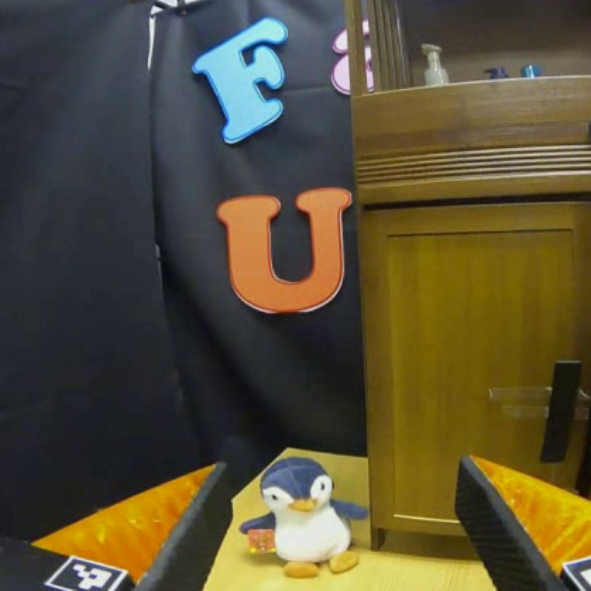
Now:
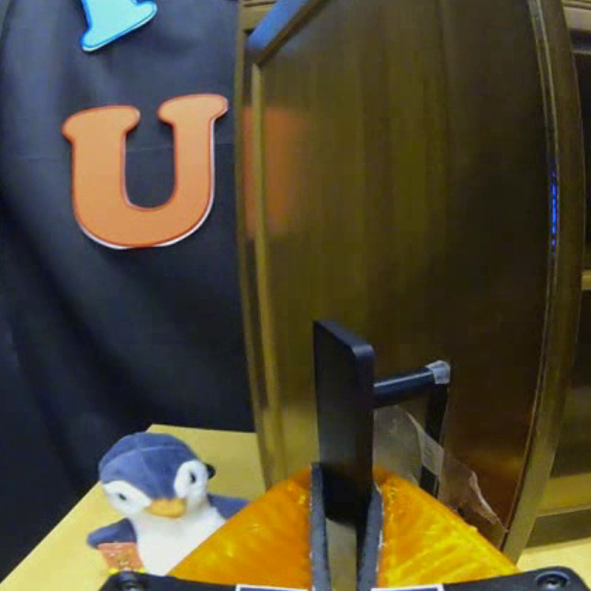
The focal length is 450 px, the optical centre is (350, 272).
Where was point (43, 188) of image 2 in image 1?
[201, 261]
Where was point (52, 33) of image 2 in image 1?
[193, 121]
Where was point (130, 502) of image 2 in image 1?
[279, 501]
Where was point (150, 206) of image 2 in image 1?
[293, 280]
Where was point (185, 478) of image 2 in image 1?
[317, 487]
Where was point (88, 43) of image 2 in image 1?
[228, 136]
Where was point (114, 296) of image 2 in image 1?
[263, 349]
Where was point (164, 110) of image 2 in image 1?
[300, 201]
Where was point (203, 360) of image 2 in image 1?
[330, 400]
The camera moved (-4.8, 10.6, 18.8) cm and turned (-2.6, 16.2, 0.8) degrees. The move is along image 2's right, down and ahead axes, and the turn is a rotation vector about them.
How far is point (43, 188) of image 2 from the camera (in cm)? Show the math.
Same point in image 1: (201, 261)
Lens distortion: too large to triangulate
Depth ≈ 66.6 cm
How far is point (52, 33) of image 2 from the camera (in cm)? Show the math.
Same point in image 1: (193, 121)
Lens distortion: too large to triangulate
Depth ≈ 62.6 cm
